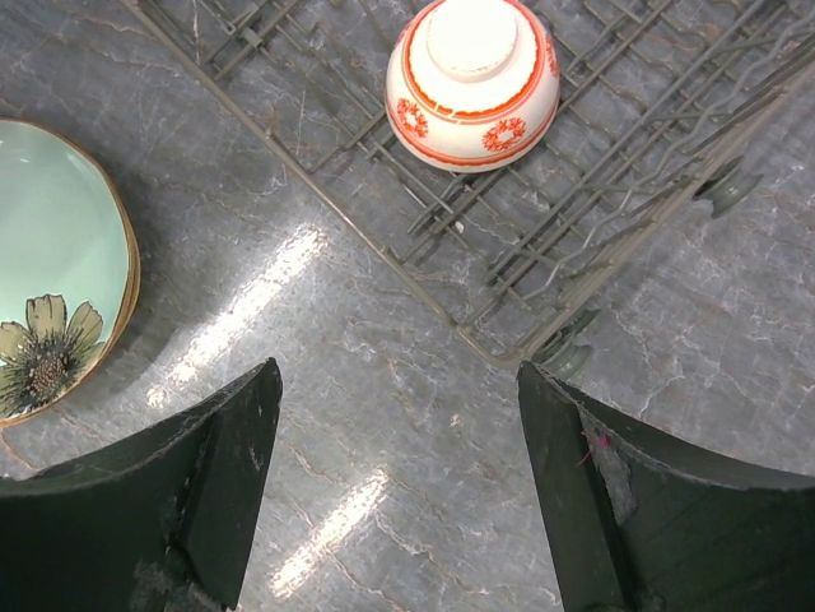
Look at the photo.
Ignoring sideways offset, the red-and-white patterned bowl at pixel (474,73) is ahead of the fingertips along the gripper's pointing direction by 7.5 inches.
Relative to my fingers, the dish rack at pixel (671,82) is on my right.
In the left-right direction, the red-and-white patterned bowl is displaced from the claw by 1.6 inches right.
The forward offset of the cream floral plate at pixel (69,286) from the gripper's fingertips along the gripper's pointing direction is 5.7 inches.
